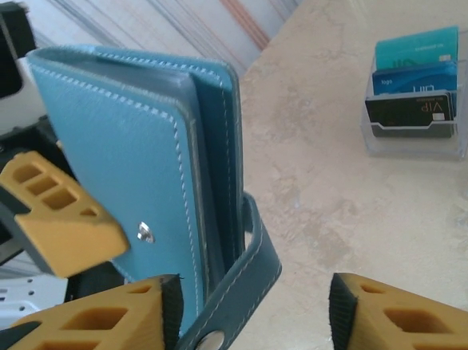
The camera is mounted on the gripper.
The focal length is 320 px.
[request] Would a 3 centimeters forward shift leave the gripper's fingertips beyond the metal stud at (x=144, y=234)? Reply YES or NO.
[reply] YES
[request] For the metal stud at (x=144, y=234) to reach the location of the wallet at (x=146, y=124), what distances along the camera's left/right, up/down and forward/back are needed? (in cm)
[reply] Right by 1.1 centimeters / up by 3.3 centimeters / back by 3.2 centimeters
